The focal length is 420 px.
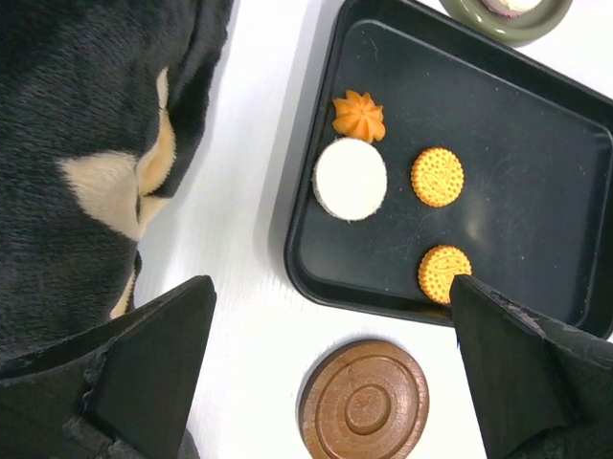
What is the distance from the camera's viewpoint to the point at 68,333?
0.14 metres

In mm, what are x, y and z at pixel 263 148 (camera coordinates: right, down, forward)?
(-30, -58, 302)

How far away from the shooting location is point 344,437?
0.32 meters

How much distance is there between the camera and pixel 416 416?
332 millimetres

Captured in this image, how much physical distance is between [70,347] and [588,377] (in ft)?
0.32

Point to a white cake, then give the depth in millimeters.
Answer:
(351,178), 290 millimeters

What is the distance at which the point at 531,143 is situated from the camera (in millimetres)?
375

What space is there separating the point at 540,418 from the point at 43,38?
0.16m

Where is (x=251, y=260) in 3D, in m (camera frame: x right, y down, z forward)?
(-0.039, 0.022, 0.301)

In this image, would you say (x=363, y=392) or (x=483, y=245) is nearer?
(x=363, y=392)

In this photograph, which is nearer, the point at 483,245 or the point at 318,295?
the point at 318,295

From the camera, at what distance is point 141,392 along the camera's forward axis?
9.5 cm

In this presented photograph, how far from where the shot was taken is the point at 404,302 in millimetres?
327

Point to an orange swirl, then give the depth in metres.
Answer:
(359, 115), 0.311 metres

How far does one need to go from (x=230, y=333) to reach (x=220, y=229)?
0.241 feet

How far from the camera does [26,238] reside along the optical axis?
12.1 centimetres

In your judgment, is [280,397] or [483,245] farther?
[483,245]

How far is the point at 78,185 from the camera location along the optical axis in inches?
5.21

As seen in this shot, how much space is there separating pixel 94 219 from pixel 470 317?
12.8 centimetres
